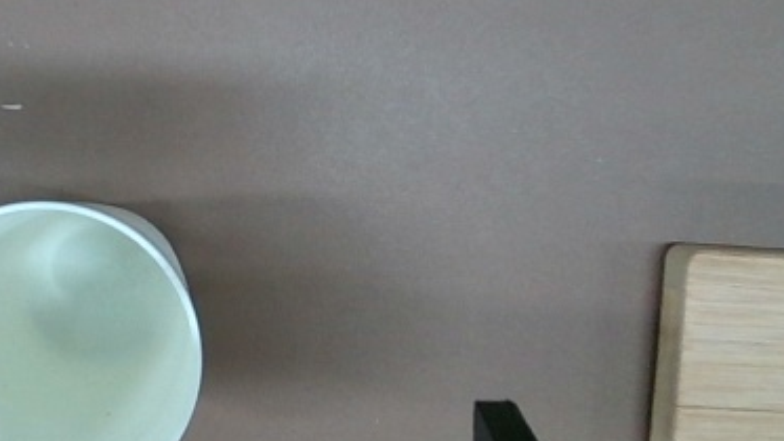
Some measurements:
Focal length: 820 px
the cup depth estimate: 26.4 centimetres
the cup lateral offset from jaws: Left 6.7 centimetres
